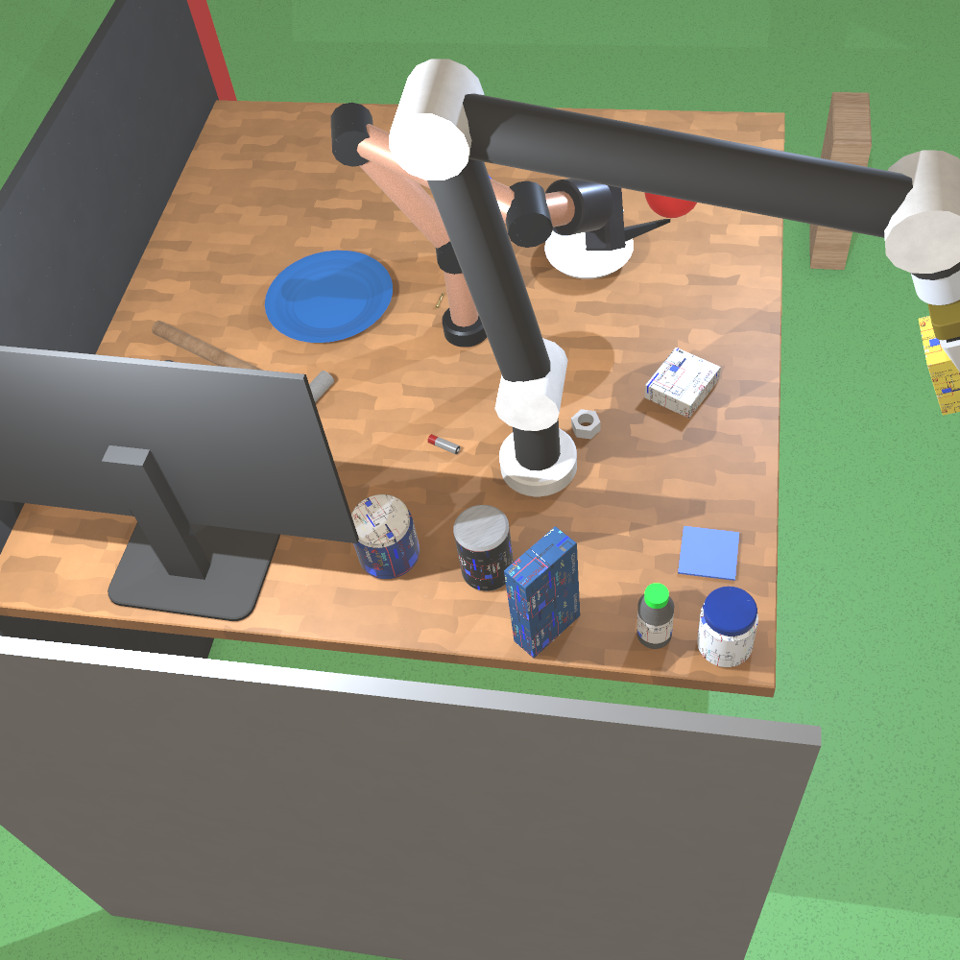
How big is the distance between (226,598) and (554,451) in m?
0.506

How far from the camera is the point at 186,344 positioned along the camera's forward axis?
189.4 cm

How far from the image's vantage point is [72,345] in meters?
1.856

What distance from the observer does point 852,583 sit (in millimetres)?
2467

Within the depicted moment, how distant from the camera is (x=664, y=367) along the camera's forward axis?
175.7 cm

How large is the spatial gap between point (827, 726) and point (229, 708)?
4.694ft

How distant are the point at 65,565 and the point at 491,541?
645 millimetres

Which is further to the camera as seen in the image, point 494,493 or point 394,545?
point 494,493

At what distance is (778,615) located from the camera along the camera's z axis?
243.7 centimetres

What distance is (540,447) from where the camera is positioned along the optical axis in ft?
5.302

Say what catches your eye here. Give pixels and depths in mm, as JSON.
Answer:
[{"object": "tile", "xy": [708, 553], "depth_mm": 1586}, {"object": "can", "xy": [483, 546], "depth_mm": 1500}]

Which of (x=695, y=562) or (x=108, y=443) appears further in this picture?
(x=695, y=562)

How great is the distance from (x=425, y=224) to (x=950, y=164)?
741 millimetres

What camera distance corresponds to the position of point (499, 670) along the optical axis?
7.946 feet

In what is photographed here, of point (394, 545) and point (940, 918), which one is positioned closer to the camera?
point (394, 545)

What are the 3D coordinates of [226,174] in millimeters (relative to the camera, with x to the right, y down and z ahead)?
(-482, -580, 2182)

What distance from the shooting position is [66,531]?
1716mm

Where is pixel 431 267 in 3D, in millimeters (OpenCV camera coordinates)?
(-83, -366, 1979)
